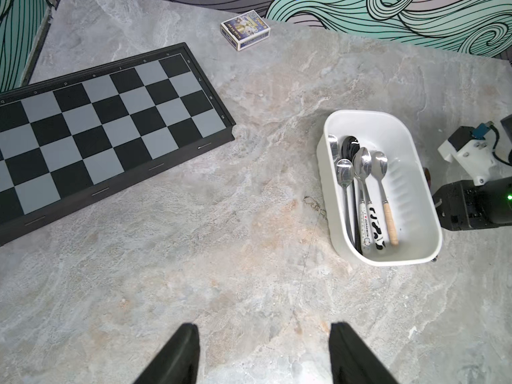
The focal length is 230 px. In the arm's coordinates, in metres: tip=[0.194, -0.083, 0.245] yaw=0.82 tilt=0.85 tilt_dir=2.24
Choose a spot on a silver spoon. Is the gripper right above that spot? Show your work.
Silver spoon: at (379, 157)
Where the gripper would land: (236, 308)
Offset right in the image ~ 0.256 m
Offset up in the image ~ 0.242 m
Image right, in the arm's axes = (cos(yaw), sin(yaw)) = (cos(0.82), sin(0.82)) = (0.682, 0.731)
Image up, in the arm's axes = (-sin(yaw), cos(yaw)) = (-0.731, 0.682)
Move = offset right * image right + offset up * image up = 0.256 * (0.682, 0.731) + 0.242 * (-0.731, 0.682) = (-0.002, 0.352) m
Target = tip + move = (0.194, -0.083) + (-0.002, 0.352) = (0.192, 0.269) m
Distance to move = sqrt((-0.002)**2 + 0.352**2) = 0.352 m
Lined up (within 0.02 m)? 0.352 >= 0.02, so no
